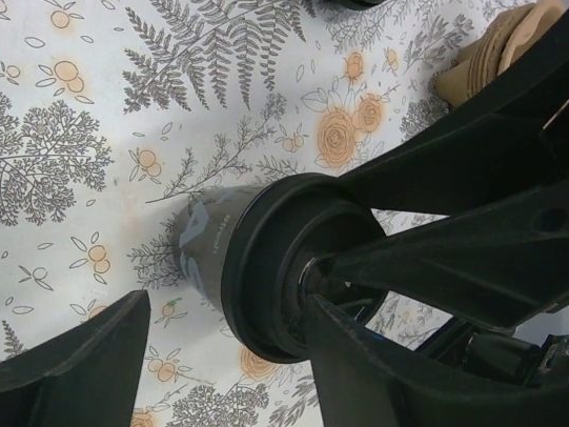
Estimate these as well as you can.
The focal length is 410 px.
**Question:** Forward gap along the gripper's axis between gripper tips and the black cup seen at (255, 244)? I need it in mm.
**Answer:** approx. 25mm

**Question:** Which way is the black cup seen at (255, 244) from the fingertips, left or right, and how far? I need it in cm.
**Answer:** 1.1cm right

